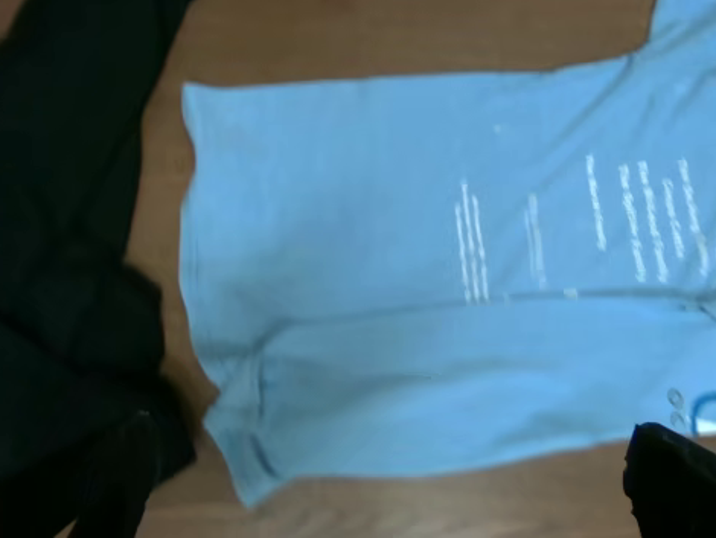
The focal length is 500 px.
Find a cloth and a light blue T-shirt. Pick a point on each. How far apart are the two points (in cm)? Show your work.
Cloth: at (32, 311), depth: about 39.5 cm
Light blue T-shirt: at (517, 262), depth: about 45.5 cm
Difference across the image: about 40.6 cm
Depth difference = 45.5 - 39.5 = 6.0 cm
Total distance = sqrt(difference across the image^2 + depth difference^2) = sqrt(40.6^2 + 6.0^2) = 41.0 cm
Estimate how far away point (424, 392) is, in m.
0.44
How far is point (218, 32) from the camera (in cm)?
45.2
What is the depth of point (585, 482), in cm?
44.6
